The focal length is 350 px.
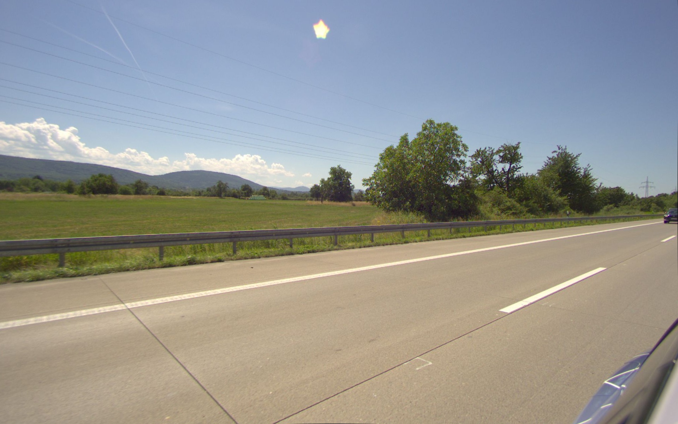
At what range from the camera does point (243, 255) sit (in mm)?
9893

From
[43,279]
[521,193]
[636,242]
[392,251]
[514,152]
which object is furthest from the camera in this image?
[521,193]

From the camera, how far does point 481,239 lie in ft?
53.1

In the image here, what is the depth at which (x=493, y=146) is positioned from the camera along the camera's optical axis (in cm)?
5093

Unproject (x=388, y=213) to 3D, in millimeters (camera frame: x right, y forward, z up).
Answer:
(5066, 32493, -470)

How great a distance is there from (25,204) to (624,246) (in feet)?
233

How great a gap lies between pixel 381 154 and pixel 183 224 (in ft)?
72.4

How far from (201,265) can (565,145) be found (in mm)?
71024

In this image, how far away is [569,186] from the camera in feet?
206

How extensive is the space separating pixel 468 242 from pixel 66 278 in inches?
516

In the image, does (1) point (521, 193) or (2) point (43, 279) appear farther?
(1) point (521, 193)

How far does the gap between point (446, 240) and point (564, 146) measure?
61.4m

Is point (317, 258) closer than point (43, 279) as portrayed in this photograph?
No

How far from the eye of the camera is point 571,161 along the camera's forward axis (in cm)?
6243

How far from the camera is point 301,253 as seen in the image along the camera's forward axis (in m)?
11.0

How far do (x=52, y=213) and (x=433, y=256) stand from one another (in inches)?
1866

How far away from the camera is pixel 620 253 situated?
36.9ft

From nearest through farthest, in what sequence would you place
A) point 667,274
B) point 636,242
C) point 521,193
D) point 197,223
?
point 667,274 → point 636,242 → point 197,223 → point 521,193

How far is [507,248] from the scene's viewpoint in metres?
12.5

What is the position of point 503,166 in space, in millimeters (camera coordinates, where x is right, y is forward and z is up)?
(23131, 47884, 5416)

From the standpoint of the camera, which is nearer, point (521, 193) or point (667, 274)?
point (667, 274)

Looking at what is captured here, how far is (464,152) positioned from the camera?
34.9 metres

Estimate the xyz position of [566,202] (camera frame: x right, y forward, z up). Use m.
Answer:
(37.43, 56.43, 0.80)
